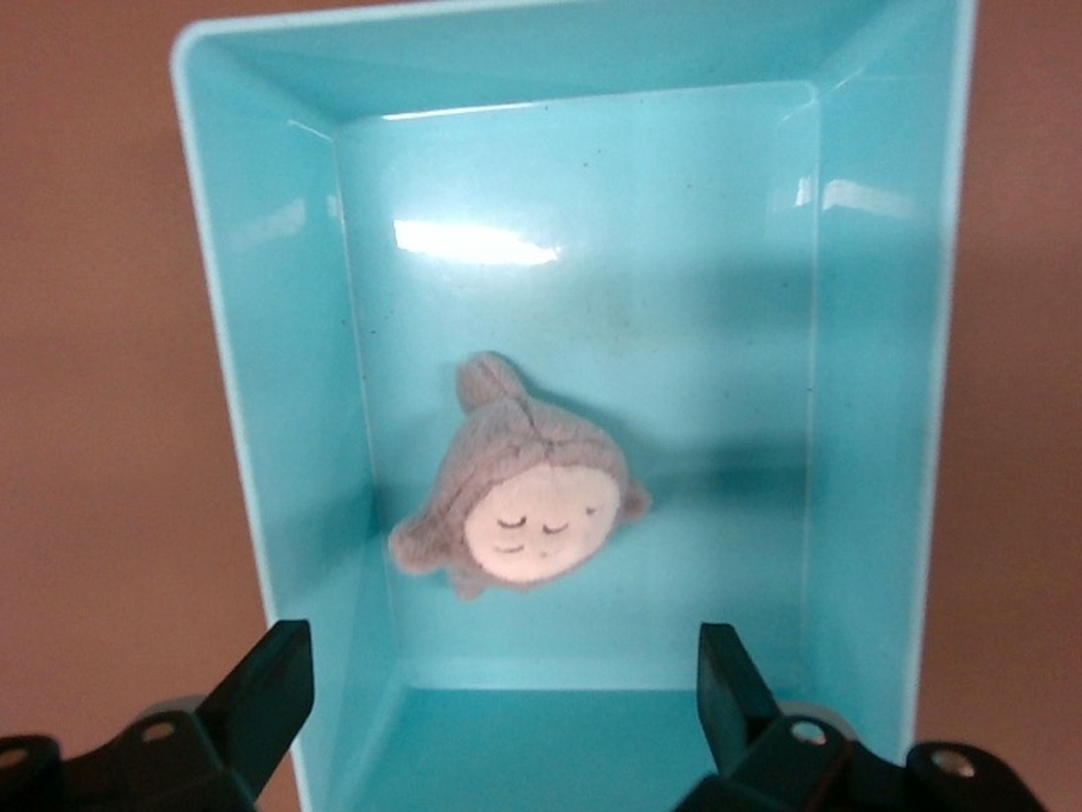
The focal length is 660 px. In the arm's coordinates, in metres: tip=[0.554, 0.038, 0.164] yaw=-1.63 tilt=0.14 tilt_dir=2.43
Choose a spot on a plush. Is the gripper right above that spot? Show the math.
Plush: pixel (535, 489)
Spot straight below the gripper: (541, 518)
Offset right in the image: about -0.003 m
Offset up in the image: about 0.012 m
Image right, in the arm's axes = (cos(yaw), sin(yaw)) = (cos(-1.63), sin(-1.63)) = (-0.059, -0.998)
Image up, in the arm's axes = (-sin(yaw), cos(yaw)) = (0.998, -0.059)
Move = offset right * image right + offset up * image up = -0.003 * (-0.059, -0.998) + 0.012 * (0.998, -0.059) = (0.012, 0.002) m
Target = tip + move = (0.554, 0.038) + (0.012, 0.002) = (0.566, 0.040) m
Length of the move = sqrt(0.012^2 + 0.002^2) = 0.012 m
Lined up (within 0.02 m)? 0.012 < 0.02, so yes
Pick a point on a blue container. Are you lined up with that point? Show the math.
Blue container: pixel (678, 203)
Spot straight below the gripper: (541, 518)
Offset right in the image: about 0.059 m
Offset up in the image: about 0.126 m
Image right, in the arm's axes = (cos(yaw), sin(yaw)) = (cos(-1.63), sin(-1.63)) = (-0.059, -0.998)
Image up, in the arm's axes = (-sin(yaw), cos(yaw)) = (0.998, -0.059)
Move = offset right * image right + offset up * image up = 0.059 * (-0.059, -0.998) + 0.126 * (0.998, -0.059) = (0.122, -0.066) m
Target = tip + move = (0.554, 0.038) + (0.122, -0.066) = (0.676, -0.028) m
Length of the move = sqrt(0.122^2 + (-0.066)^2) = 0.139 m
Lined up (within 0.02 m)? 0.139 >= 0.02, so no
